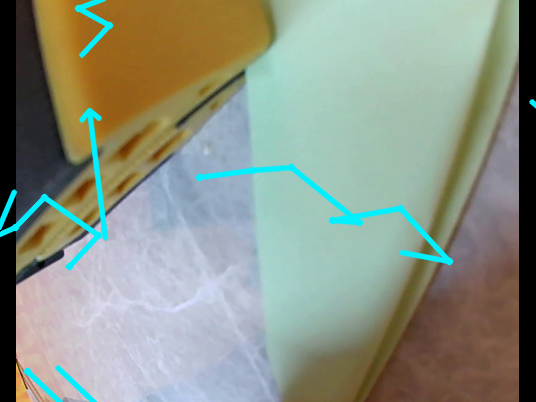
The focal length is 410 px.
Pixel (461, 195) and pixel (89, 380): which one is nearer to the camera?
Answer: pixel (461, 195)
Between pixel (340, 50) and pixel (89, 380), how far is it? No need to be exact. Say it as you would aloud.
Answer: twenty-two centimetres
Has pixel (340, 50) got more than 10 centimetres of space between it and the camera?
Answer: no
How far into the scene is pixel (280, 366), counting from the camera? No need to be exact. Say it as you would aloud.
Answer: eight centimetres
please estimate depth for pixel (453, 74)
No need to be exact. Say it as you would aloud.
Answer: five centimetres
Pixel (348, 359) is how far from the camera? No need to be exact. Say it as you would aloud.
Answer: seven centimetres
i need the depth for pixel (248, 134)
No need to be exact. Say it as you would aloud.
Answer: eight centimetres
